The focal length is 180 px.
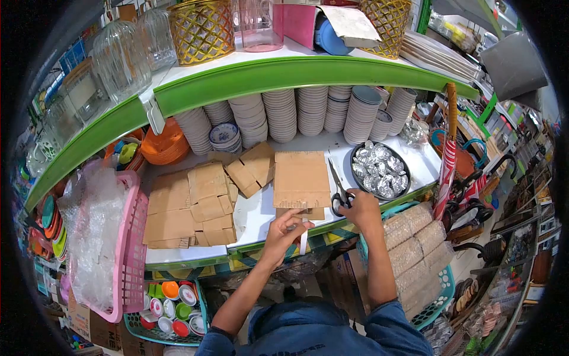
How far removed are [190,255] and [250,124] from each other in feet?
1.273

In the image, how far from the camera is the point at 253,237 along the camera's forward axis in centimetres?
42.4

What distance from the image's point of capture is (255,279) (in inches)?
12.65

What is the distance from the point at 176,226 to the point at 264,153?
1.017 ft

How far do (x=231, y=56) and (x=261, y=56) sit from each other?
51 millimetres

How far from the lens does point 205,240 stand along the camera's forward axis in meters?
0.391

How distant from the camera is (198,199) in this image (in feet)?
1.235

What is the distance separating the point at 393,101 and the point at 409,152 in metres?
0.220

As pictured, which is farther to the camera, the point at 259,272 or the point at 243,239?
the point at 243,239

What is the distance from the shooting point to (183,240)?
1.218ft

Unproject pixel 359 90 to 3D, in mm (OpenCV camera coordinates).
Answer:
(200, -240, 440)

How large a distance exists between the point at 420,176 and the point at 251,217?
1.935 feet

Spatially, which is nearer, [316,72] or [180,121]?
[316,72]

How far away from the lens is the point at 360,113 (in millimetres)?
488

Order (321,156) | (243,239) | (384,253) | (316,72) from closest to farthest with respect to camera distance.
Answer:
(316,72)
(384,253)
(243,239)
(321,156)

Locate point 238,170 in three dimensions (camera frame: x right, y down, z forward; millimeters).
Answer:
(-130, -15, 454)

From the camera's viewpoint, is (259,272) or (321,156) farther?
(321,156)

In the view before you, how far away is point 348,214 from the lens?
0.397 meters

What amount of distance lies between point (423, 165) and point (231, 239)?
71.7 cm

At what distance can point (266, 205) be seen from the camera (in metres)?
0.475

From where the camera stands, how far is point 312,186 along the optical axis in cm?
41.1

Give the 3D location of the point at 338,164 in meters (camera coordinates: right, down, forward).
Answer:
(0.156, -0.036, 0.552)

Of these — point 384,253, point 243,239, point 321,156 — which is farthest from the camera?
point 321,156
